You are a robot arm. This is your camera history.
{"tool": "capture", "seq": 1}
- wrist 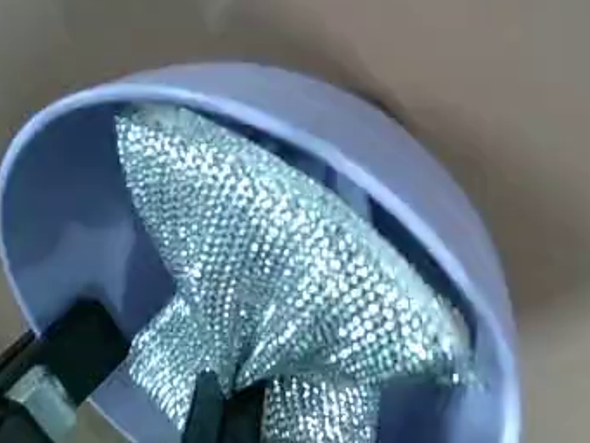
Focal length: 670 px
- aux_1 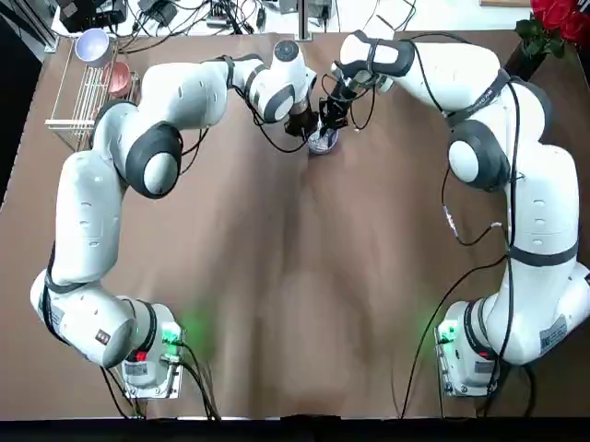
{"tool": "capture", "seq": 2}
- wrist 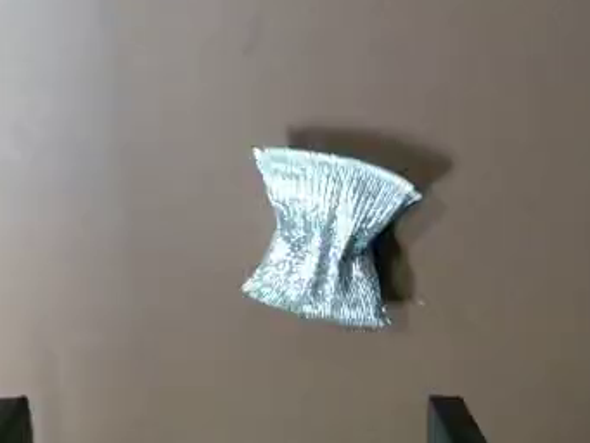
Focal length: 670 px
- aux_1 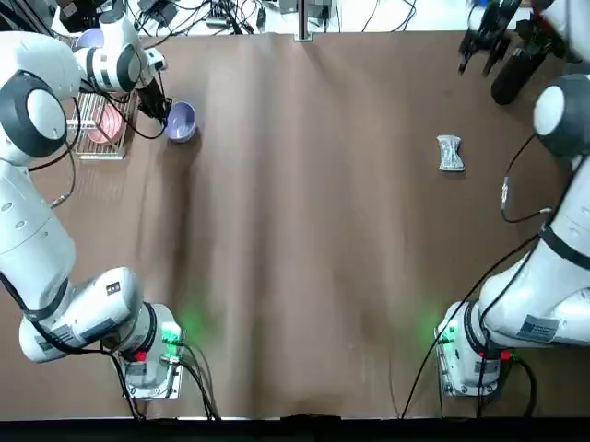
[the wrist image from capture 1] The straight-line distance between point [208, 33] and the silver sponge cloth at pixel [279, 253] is 78 millimetres.
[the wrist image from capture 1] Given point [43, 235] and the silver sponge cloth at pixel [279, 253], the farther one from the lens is point [43, 235].
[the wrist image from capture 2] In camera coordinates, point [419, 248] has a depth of 373 millimetres.
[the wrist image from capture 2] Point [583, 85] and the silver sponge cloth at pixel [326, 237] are 144 millimetres apart.
